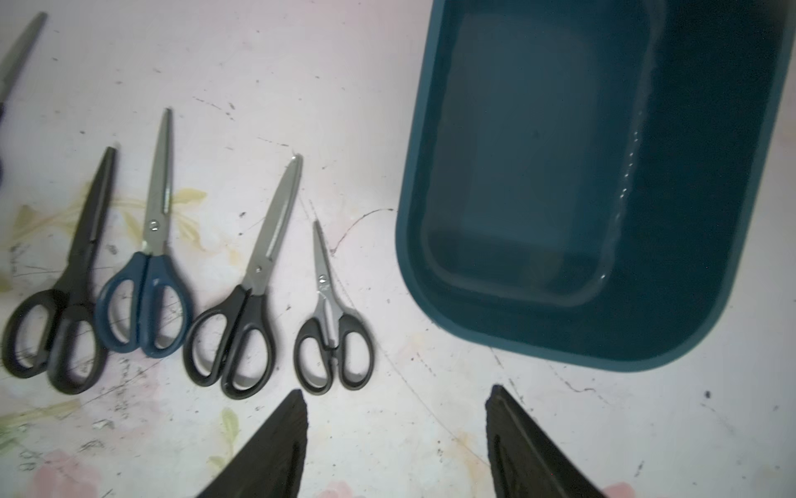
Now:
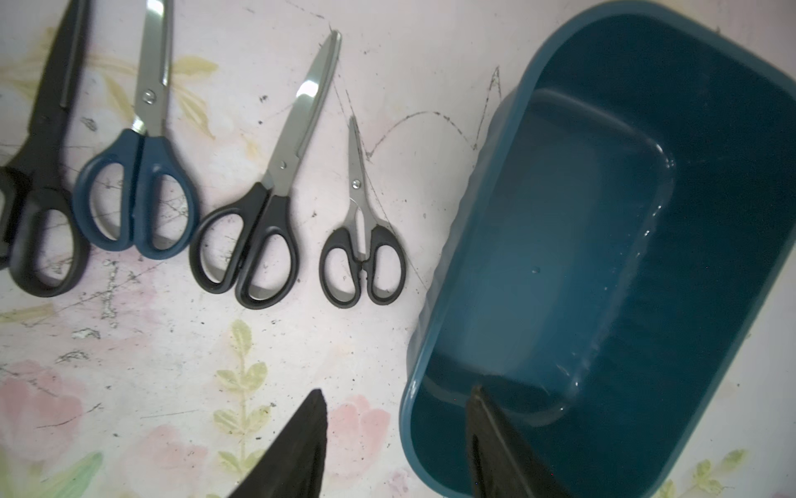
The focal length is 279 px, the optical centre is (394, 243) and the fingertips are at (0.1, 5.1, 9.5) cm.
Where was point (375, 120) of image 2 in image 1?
[336, 222]
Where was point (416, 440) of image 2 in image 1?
out of view
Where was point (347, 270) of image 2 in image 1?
[320, 357]
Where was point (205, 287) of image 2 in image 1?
[195, 381]
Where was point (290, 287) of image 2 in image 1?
[268, 377]
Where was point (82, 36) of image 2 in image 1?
[109, 185]
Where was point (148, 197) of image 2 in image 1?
[151, 305]
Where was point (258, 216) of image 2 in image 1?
[239, 314]
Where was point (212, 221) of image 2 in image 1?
[202, 320]
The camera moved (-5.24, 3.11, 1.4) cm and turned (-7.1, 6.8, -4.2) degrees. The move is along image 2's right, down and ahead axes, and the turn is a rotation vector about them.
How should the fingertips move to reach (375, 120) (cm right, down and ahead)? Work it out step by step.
Match in image 1: (336, 222)
Lens distortion: small
Without the rotation = (336, 222) rotated by (7.1, -6.8, 4.2) degrees = (302, 180)
Parallax in x = 302 - 375 = -73 px
Pixels from centre = 302 - 394 = -92 px
Depth = (focal length * move right - pixels from centre * move ahead) / parallax = (279 * (-5.24) - (-92) * 1.4) / (-73) = (-1461.96 - (-128.8)) / (-73) = -1333.16 / (-73) = 18.3 cm
Right of the camera: about -1.2 cm
Down from the camera: about -7.4 cm
Offset = (right, down, depth) - fingertips = (-1.2, -7.4, 18.3) - (0.1, 5.1, 9.5) = (-1.3, -12.5, 8.8) cm
Between the fingers? no
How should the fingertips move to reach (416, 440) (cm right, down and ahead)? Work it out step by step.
Match in image 1: out of view, so can't triangulate
Depth by eye: about 15.1 cm
Right of the camera: about 1.2 cm
Down from the camera: about 10.0 cm
Offset = (right, down, depth) - fingertips = (1.2, 10.0, 15.1) - (0.1, 5.1, 9.5) = (1.1, 4.9, 5.6) cm
Between the fingers? no
